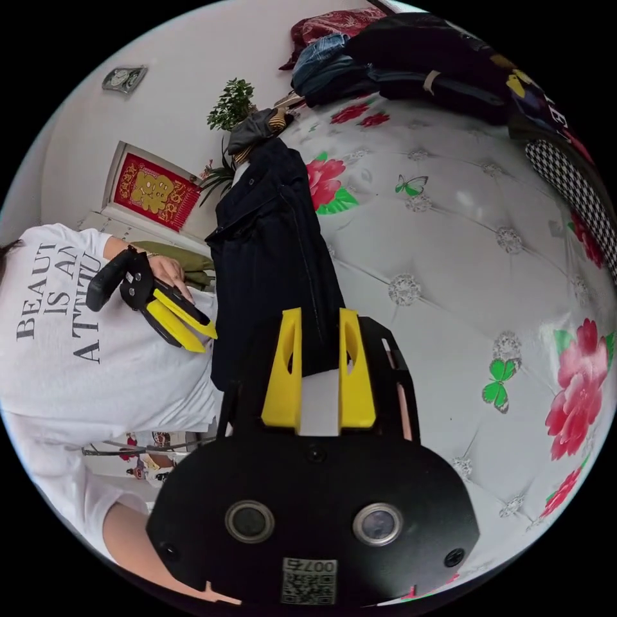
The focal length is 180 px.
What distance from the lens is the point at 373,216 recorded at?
0.749 ft

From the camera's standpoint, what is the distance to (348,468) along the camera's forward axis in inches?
1.56

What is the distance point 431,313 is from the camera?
16.2 cm

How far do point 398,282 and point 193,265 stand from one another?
5.439 ft

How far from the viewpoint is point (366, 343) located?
0.089 metres

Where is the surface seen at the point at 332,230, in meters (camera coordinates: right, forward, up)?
(0.038, 0.265, 0.131)

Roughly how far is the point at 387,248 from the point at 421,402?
0.595 feet

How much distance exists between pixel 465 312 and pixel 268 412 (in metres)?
0.194

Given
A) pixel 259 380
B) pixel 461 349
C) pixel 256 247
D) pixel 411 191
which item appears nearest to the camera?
pixel 259 380

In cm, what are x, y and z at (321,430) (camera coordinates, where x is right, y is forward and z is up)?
(1.7, 20.7, -15.3)

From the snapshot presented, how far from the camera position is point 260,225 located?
0.318 metres

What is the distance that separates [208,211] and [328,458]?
262.1 centimetres

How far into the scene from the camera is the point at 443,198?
0.556 ft

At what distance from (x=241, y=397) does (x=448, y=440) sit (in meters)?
0.196

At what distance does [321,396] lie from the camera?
0.219 meters

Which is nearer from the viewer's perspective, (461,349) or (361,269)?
(461,349)

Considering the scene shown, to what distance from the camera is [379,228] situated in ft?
0.717

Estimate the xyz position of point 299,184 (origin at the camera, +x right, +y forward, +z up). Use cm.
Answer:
(-1.8, 30.4, 25.7)

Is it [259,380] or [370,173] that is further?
[370,173]

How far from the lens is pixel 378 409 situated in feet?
0.198

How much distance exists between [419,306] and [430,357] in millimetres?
55

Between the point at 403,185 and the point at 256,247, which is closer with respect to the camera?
the point at 403,185

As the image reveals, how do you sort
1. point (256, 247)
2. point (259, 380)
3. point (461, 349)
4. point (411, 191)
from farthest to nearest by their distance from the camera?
point (256, 247)
point (411, 191)
point (461, 349)
point (259, 380)
